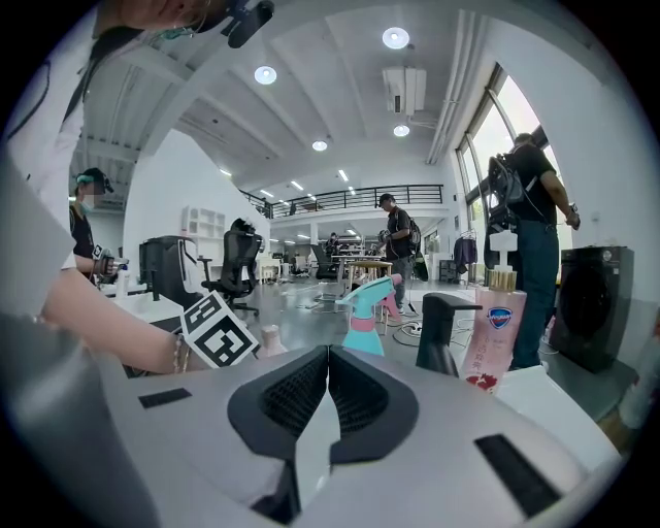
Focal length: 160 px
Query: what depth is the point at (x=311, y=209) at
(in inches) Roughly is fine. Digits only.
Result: 269
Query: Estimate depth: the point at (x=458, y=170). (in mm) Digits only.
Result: 3703
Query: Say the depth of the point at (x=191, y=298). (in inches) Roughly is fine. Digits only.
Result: 69
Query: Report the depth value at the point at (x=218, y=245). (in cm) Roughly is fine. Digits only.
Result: 320
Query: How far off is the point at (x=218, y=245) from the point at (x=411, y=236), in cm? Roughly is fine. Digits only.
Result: 394
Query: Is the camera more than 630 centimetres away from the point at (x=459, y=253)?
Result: No
